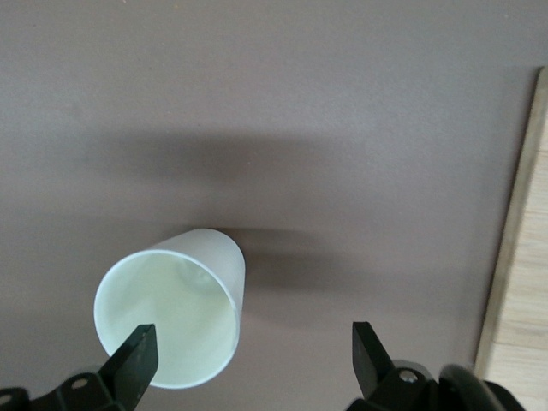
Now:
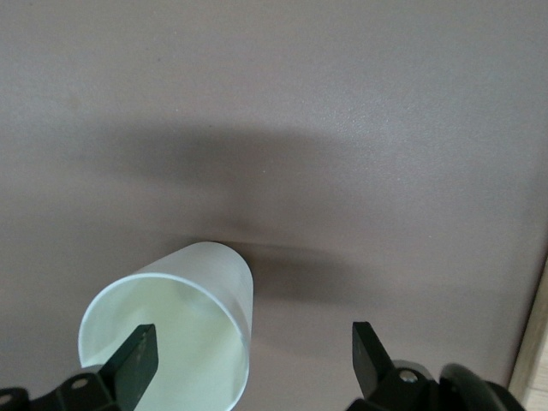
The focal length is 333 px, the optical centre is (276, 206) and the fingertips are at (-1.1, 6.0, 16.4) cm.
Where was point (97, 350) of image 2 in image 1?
[111, 324]
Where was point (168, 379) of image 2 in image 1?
[172, 348]
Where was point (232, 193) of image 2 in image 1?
[223, 185]
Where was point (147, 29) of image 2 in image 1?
[138, 41]
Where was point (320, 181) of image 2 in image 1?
[304, 172]
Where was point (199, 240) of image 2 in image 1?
[196, 227]
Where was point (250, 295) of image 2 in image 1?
[241, 272]
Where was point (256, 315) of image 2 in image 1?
[247, 291]
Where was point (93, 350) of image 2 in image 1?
[108, 324]
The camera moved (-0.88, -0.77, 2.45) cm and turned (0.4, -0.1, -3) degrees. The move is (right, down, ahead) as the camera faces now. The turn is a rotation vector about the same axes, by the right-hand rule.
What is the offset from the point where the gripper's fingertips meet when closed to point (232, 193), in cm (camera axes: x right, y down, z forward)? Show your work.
Same point in image 1: (223, 185)
Lens distortion: small
With the camera's turn undone = (223, 185) rotated by (-0.4, 0.1, 3) degrees = (225, 185)
Shift in y = 185 - 193 = -8 px, too small to triangulate
Estimated depth ≈ 20.6 cm
Right of the camera = (x - centre x) · depth / focal length = (232 - 276) · 20.6 / 333 = -2.7 cm
Down from the camera = (y - centre y) · depth / focal length = (193 - 206) · 20.6 / 333 = -0.8 cm
From the fingertips = (right, down, depth) - fingertips = (-2.7, -0.8, 20.6) - (-1.1, 6.0, 16.4) = (-1.6, -6.8, 4.2) cm
Between the fingers? no
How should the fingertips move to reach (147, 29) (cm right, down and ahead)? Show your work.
Same point in image 1: (138, 41)
Lens distortion: small
With the camera's turn undone = (138, 41) rotated by (-0.4, 0.1, 3) degrees = (148, 37)
Shift in y = 37 - 29 = 8 px, too small to triangulate
Estimated depth ≈ 19.2 cm
Right of the camera ≈ -7.5 cm
Down from the camera ≈ -10.4 cm
From the fingertips = (right, down, depth) - fingertips = (-7.5, -10.4, 19.2) - (-1.1, 6.0, 16.4) = (-6.4, -16.4, 2.8) cm
Between the fingers? no
